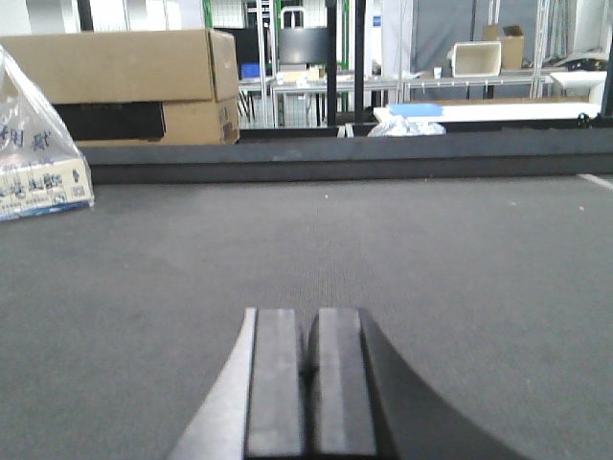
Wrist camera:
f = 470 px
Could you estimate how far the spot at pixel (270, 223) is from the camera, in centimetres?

69.9 centimetres

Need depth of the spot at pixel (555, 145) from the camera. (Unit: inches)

34.0 inches

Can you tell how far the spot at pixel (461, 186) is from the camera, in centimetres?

84.1 centimetres

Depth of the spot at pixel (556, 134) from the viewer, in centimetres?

85.9 centimetres

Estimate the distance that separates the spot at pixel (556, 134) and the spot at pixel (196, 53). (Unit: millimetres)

670 millimetres

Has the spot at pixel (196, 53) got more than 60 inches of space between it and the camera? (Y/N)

N

